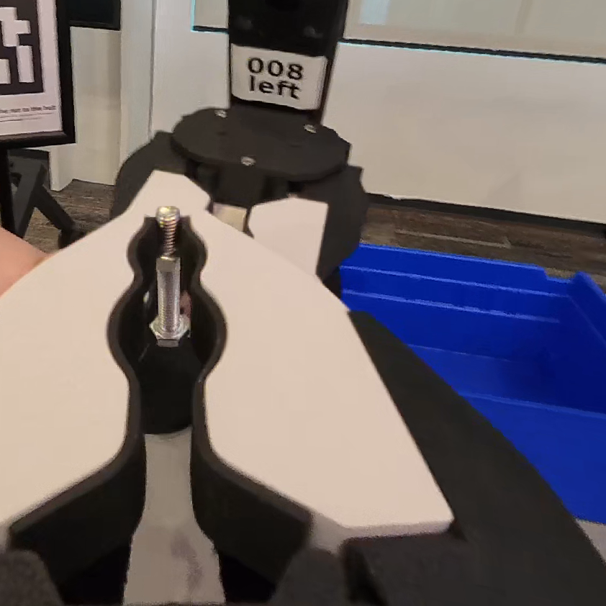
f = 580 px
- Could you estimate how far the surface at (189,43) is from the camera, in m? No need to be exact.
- 2.67 m, roughly.
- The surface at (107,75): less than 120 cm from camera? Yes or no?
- no
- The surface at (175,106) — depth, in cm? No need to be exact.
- Depth: 279 cm.
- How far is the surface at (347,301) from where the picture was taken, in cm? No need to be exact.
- I'd estimate 61 cm.
